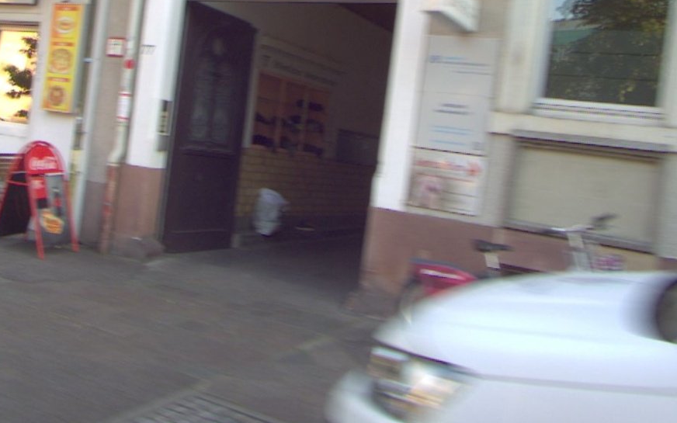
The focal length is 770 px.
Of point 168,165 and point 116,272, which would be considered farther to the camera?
point 168,165

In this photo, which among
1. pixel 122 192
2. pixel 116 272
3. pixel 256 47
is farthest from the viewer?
pixel 256 47

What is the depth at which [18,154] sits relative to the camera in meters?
8.93

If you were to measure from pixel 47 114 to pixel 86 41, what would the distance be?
981 mm

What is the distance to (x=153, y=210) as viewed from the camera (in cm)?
797

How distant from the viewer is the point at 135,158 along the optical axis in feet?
26.0

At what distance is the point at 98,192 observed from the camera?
8176 mm

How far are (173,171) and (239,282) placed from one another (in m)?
1.54

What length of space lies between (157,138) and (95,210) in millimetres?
1087

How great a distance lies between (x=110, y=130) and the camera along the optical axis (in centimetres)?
812

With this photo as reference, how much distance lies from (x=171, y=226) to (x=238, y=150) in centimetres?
142

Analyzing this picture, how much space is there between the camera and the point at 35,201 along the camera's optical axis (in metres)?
7.33

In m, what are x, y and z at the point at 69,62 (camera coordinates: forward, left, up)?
(8.28, 3.06, 1.61)

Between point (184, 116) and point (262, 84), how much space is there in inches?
91.4

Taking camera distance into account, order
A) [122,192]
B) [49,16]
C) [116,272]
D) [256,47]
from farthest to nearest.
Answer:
[256,47] → [49,16] → [122,192] → [116,272]

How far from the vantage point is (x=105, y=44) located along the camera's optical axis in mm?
8127

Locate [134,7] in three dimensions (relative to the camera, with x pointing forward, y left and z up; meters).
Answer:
(7.82, 2.18, 2.08)

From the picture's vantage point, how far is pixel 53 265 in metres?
7.23

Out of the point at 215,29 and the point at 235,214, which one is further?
the point at 235,214

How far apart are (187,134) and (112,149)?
0.83 m

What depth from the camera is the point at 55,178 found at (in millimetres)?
8498

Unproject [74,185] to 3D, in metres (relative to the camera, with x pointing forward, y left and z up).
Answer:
(8.20, 2.95, 0.27)

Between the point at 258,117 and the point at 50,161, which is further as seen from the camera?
the point at 258,117
